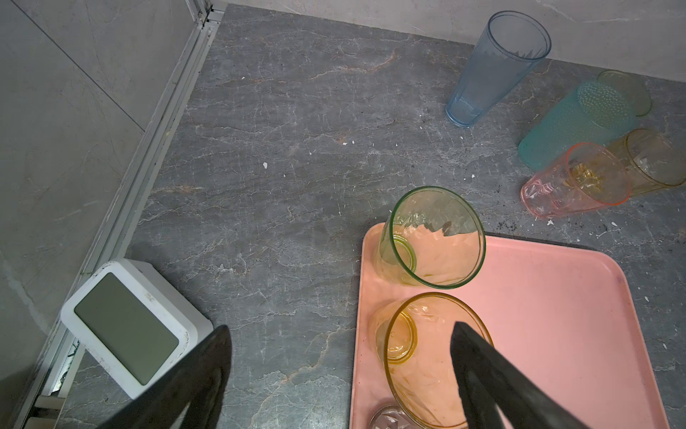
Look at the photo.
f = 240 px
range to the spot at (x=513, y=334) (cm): 31.4
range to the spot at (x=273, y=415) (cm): 26.8
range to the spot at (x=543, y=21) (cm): 47.1
